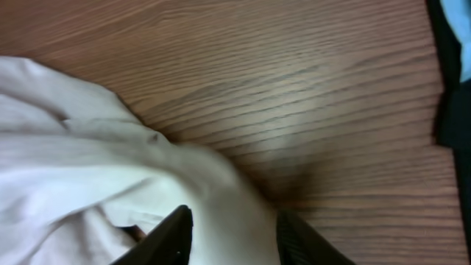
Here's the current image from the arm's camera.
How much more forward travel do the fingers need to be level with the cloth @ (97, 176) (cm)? 11.7 cm
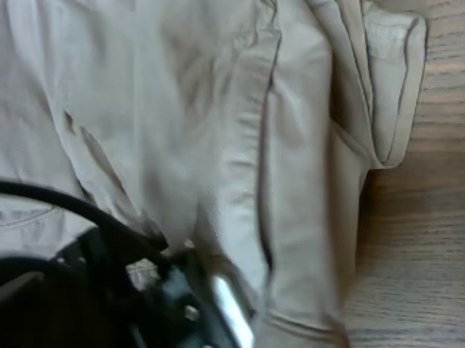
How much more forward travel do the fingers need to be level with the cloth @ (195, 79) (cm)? 20.8 cm
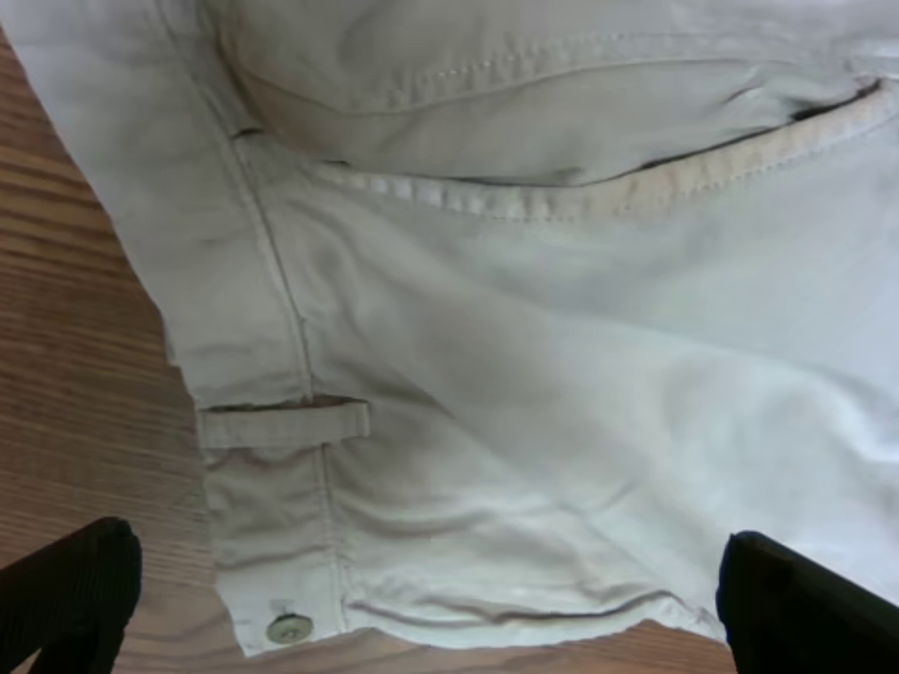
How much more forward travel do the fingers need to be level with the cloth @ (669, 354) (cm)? 13.5 cm
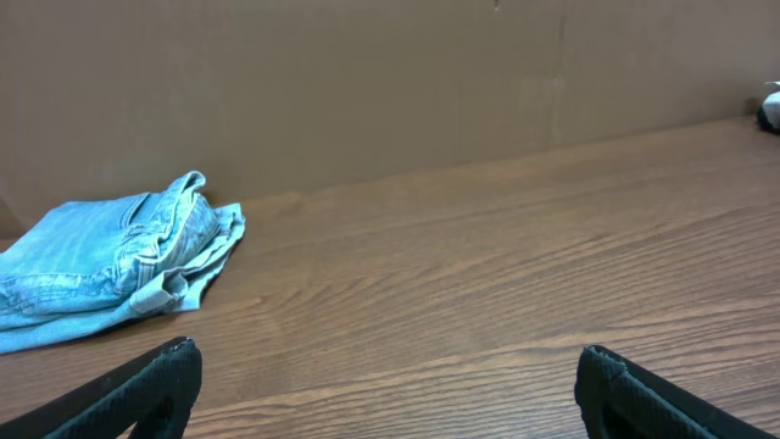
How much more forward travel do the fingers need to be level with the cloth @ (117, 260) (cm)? 27.9 cm
